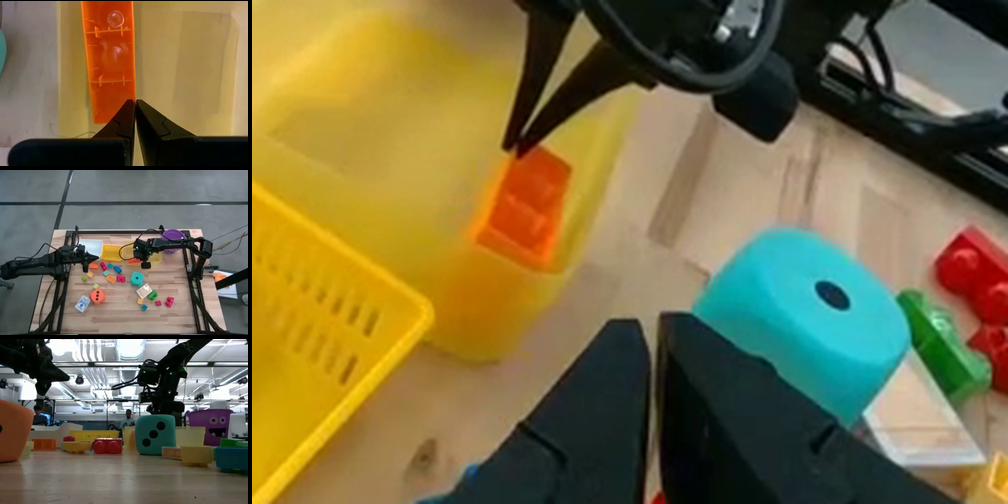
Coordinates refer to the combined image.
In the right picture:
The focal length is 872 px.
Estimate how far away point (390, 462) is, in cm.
32.3
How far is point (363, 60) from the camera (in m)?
0.508
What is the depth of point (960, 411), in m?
0.487
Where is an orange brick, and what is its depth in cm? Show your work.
Position in the image: (521, 210)
Endpoints: (493, 190), (562, 220)
Size in pixels = sqrt((562 - 493)**2 + (220 - 190)**2) = 75 px
Real size ~ 3.3 cm
Depth = focal length * real size / size in pixels = 872 * 3.3 / 75 = 38.4 cm
